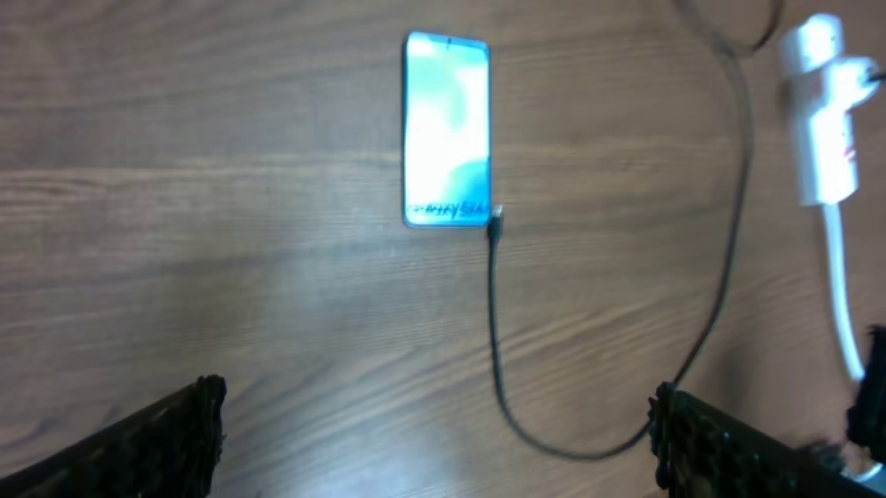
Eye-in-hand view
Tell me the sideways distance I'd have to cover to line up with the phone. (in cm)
0.3 centimetres right
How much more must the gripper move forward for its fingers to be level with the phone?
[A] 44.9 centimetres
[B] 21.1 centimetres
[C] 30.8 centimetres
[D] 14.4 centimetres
[C] 30.8 centimetres
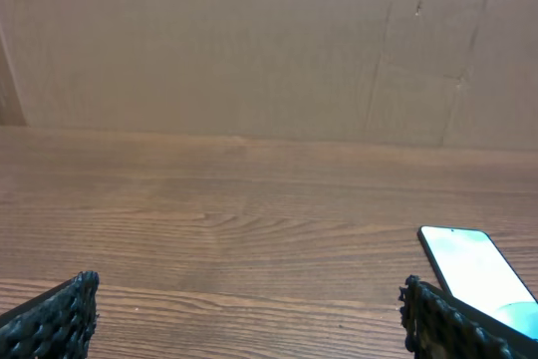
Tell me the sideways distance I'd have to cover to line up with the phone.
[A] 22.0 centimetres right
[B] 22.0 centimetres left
[A] 22.0 centimetres right
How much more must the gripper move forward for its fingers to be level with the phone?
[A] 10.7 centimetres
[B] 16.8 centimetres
[B] 16.8 centimetres
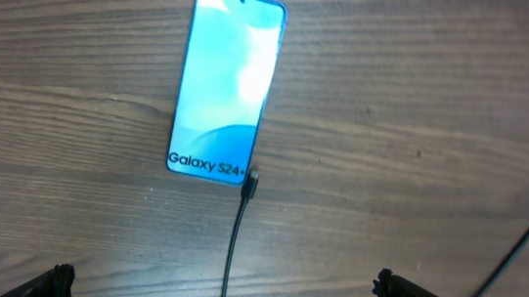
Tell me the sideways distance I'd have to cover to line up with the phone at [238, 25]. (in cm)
0.8 centimetres right
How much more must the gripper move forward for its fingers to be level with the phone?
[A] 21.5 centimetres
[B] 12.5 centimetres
[A] 21.5 centimetres
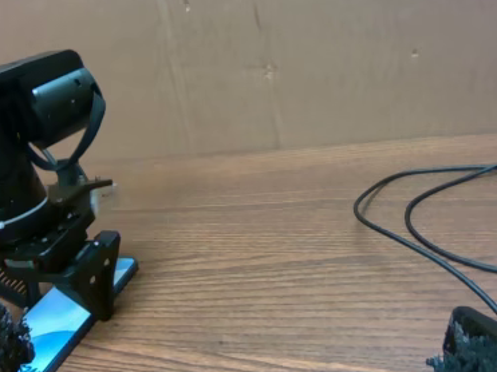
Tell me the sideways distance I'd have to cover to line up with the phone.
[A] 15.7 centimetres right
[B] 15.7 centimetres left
[B] 15.7 centimetres left
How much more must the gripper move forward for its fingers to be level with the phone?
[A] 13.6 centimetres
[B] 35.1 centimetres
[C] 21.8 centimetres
[C] 21.8 centimetres
